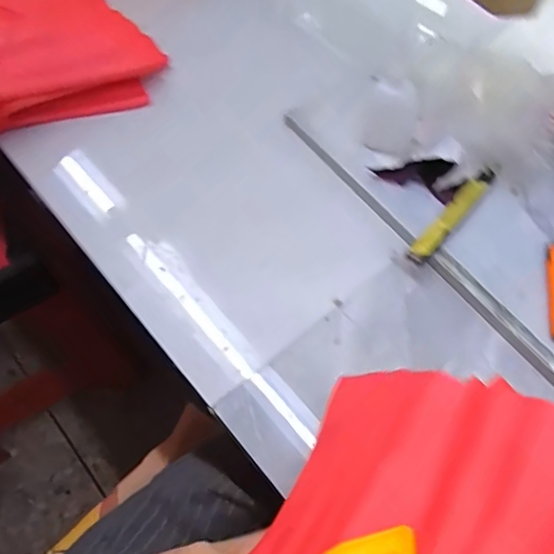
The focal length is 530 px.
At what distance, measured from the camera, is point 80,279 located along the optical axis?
1180 mm

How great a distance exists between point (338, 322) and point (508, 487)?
199 mm

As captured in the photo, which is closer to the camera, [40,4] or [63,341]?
[40,4]

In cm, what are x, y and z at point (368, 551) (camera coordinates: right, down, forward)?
(3.8, 11.4, 21.8)

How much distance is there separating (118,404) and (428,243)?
90.9 cm

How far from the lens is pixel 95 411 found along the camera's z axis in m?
1.122

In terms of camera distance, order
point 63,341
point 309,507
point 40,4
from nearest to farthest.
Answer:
point 309,507
point 40,4
point 63,341

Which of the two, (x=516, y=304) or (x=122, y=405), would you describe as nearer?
(x=516, y=304)

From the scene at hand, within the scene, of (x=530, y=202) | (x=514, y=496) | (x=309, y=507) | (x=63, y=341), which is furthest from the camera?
(x=63, y=341)

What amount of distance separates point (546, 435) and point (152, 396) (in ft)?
3.375

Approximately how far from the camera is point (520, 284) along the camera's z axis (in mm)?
396

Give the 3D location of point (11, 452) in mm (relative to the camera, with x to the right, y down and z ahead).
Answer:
(-564, 373, 1138)

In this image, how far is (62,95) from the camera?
0.508 metres

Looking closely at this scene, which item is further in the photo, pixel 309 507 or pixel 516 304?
pixel 516 304

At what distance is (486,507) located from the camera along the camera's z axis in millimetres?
213

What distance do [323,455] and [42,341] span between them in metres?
1.104

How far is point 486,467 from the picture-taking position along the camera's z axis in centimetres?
22.3

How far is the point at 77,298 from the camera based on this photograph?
3.955 feet

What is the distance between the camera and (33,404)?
1.073m

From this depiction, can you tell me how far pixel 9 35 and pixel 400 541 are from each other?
20.69 inches

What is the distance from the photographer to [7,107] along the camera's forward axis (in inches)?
19.24

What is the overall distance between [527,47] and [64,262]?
943 mm

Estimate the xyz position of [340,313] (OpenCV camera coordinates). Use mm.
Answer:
(49, 28, 404)
